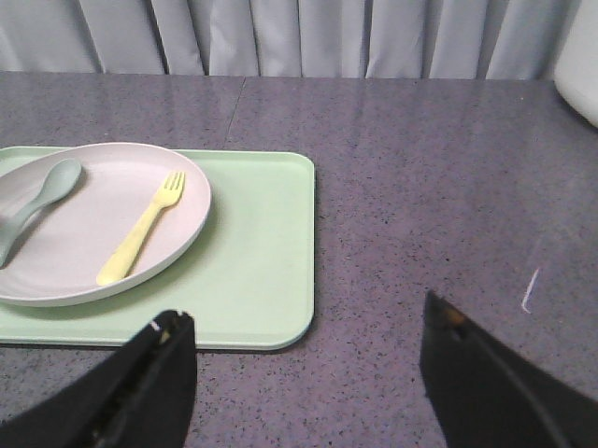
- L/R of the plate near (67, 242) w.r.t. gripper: Left.
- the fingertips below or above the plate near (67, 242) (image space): Below.
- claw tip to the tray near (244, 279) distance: 278 mm.
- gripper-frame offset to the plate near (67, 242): 214 mm to the left / 103 mm down / 288 mm forward.
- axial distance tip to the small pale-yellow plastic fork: 255 mm.
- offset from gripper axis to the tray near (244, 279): 49 mm to the left / 118 mm down.
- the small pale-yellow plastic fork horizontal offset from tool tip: 156 mm to the left.
